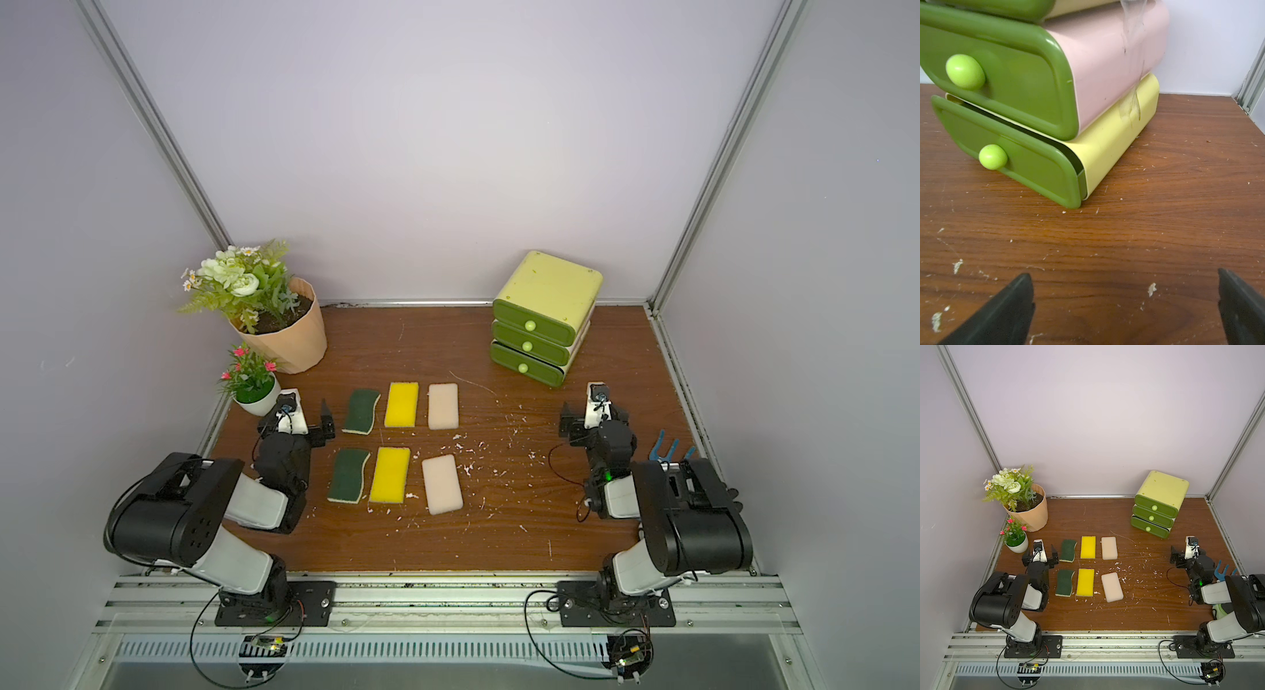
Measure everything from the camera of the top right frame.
**Question:** Lining up with the bottom drawer seen at column 1013, row 158 — what's the left/right and up/down move for the gripper, in centimeters?
**Answer:** Left 10.9 cm, then up 1.0 cm.

**Question:** How far forward, along the gripper's axis, is the bottom drawer seen at column 1013, row 158 from the tips of the jaws, in centimeters?
**Answer:** 12.1 cm.

